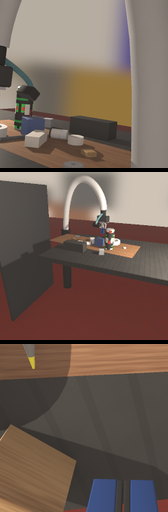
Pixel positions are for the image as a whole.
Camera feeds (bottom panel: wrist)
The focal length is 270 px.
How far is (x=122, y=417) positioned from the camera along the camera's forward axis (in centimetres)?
13.9

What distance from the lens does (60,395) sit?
137mm

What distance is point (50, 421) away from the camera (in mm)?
148

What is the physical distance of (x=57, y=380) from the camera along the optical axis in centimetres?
13.2

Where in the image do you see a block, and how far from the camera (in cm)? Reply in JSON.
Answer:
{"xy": [15, 492], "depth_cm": 12.9}

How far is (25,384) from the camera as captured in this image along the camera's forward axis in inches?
5.35
